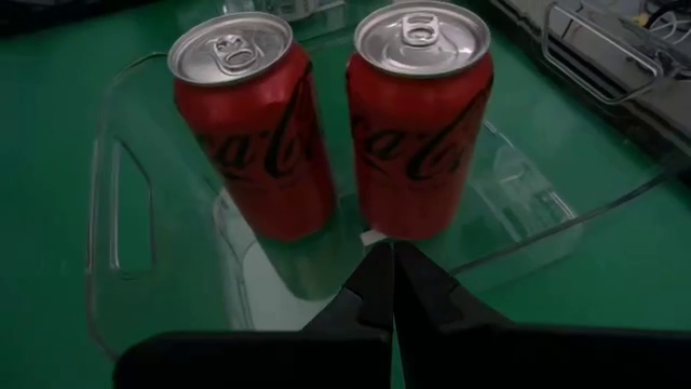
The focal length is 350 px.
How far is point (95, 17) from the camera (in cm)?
45.6
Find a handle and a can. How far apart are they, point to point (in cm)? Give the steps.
Handle: pixel (651, 65), depth ≈ 29.3 cm
Can: pixel (421, 70), depth ≈ 13.1 cm
Offset in the image plane ≈ 23.5 cm
Depth offset = 29.3 - 13.1 = 16.2 cm
Distance = √(offset in the image plane² + depth offset²) = √(23.5² + 16.2²) = 28.5 cm
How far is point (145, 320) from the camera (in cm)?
21.3
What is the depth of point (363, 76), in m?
0.143
